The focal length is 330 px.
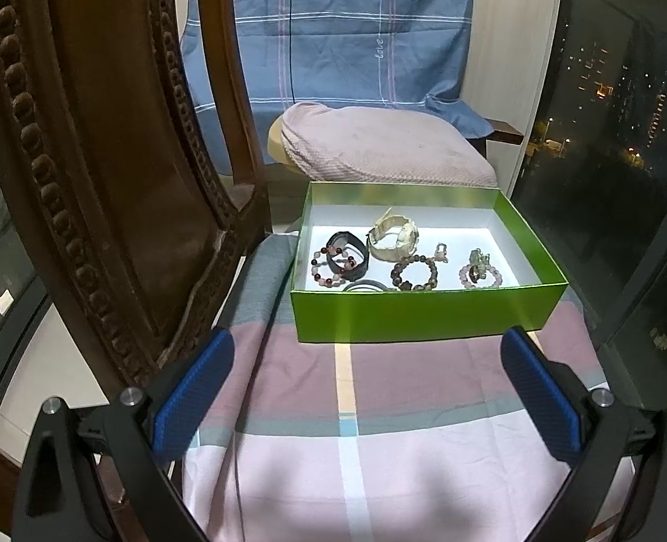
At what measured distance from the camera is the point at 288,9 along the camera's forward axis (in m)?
0.76

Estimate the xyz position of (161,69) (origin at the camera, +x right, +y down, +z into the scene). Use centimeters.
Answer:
(-12.4, -13.3, 17.2)

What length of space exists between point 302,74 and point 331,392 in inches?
36.35

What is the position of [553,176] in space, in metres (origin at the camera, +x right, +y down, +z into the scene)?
(0.809, -0.332, 0.973)

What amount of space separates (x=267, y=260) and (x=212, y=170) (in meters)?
0.13

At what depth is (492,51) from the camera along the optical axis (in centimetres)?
84.0

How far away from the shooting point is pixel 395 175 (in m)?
0.45

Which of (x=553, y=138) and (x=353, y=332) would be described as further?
(x=553, y=138)

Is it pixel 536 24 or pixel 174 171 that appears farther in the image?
pixel 536 24

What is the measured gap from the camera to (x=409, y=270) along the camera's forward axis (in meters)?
0.40

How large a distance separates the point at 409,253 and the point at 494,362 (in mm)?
173

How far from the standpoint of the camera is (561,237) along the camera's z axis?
3.124 ft

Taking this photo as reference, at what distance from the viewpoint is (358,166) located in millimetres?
456

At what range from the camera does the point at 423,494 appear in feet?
0.67

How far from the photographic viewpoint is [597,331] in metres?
0.72

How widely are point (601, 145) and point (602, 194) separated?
0.16 metres

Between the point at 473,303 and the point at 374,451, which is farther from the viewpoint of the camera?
the point at 473,303

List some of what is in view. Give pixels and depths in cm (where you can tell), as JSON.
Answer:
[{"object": "pink-and-grey striped cloth", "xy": [355, 429], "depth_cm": 25.0}, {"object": "red bead bracelet", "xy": [323, 269]}]
